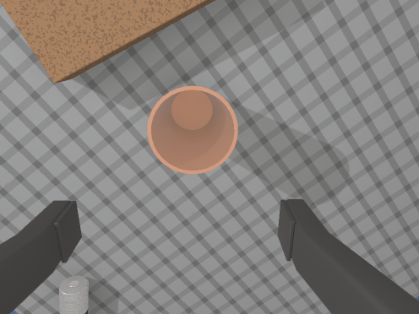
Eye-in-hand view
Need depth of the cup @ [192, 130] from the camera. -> 350mm
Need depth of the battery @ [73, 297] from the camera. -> 379mm
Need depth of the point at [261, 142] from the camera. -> 365mm
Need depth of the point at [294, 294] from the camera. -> 438mm
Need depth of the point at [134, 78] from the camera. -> 334mm
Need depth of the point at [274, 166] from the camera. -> 375mm
